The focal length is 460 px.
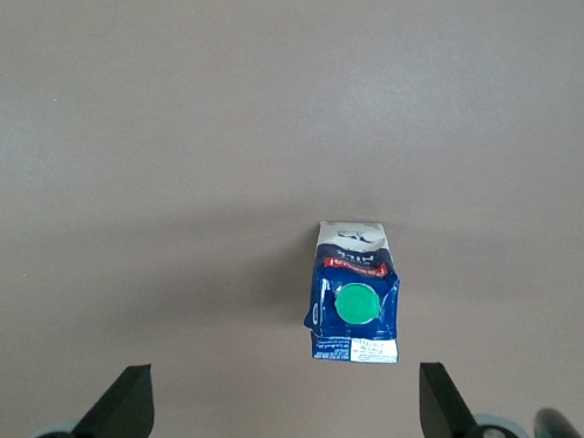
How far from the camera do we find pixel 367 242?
46.3 centimetres

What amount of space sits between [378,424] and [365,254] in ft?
0.944

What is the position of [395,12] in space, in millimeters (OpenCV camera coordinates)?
(120, -238, 509)

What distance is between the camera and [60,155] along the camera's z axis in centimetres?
56.8

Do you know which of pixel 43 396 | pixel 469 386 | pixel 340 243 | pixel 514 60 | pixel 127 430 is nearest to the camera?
pixel 127 430

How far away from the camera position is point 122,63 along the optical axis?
544 mm

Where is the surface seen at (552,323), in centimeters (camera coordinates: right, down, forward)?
(32.6, 13.1, 55.0)

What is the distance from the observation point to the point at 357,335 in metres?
0.359

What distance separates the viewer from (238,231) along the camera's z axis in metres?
0.565

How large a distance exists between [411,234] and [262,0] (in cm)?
32.7

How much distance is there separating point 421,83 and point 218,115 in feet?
0.796

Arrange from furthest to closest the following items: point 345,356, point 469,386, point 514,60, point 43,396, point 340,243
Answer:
point 43,396
point 469,386
point 514,60
point 340,243
point 345,356

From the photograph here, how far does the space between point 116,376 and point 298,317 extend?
253 mm

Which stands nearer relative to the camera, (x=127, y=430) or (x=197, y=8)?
(x=127, y=430)

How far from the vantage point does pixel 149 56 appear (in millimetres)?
540

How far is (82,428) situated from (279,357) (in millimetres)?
485

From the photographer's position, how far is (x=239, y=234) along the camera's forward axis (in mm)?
566

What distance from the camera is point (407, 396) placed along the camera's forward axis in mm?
581

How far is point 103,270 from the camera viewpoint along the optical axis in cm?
58.7

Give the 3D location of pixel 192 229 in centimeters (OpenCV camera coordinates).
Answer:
(-12.2, 1.3, 57.0)

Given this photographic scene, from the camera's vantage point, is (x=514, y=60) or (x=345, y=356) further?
(x=514, y=60)

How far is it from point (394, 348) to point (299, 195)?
0.244 meters
